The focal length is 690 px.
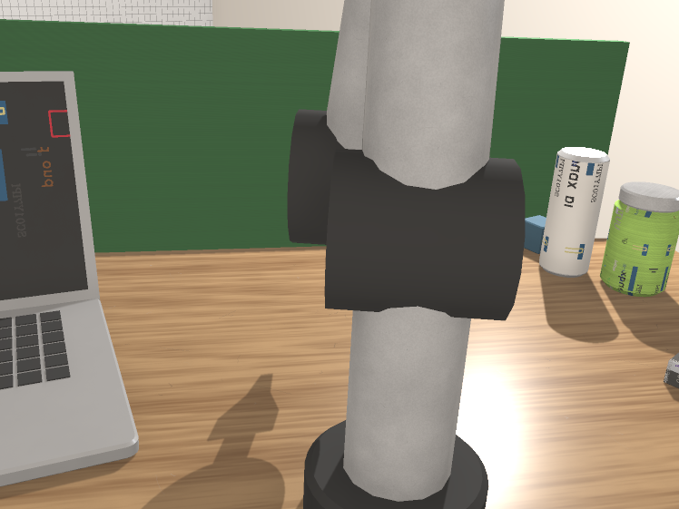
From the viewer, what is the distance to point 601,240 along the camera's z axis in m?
0.862

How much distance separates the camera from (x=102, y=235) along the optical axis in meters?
0.894

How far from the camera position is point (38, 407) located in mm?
468

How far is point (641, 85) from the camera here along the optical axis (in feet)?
8.701

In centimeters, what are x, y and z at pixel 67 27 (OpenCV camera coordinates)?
(-31.4, -26.2, 79.3)

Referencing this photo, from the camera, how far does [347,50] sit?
0.360m

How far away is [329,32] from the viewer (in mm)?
852

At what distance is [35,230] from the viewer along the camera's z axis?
1.970ft

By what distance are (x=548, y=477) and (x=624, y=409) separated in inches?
4.45

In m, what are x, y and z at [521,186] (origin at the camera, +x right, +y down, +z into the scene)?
(0.082, -0.031, 0.312)

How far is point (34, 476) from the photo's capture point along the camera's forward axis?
41.9 cm

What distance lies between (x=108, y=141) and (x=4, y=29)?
166 millimetres

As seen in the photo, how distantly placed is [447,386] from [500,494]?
0.122 m

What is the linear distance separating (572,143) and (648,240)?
328mm

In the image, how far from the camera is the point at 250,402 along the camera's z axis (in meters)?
0.506

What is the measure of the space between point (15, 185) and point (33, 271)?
0.076 meters

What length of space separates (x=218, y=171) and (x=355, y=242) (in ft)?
2.020

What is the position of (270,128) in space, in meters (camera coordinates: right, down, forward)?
(-0.088, -0.162, 0.884)
